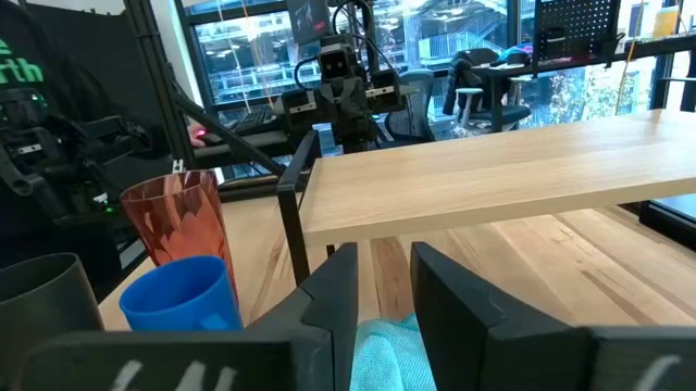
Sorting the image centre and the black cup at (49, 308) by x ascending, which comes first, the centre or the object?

the object

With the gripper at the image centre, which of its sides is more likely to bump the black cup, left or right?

left

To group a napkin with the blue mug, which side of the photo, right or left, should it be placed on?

left

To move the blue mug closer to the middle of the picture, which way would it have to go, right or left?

right

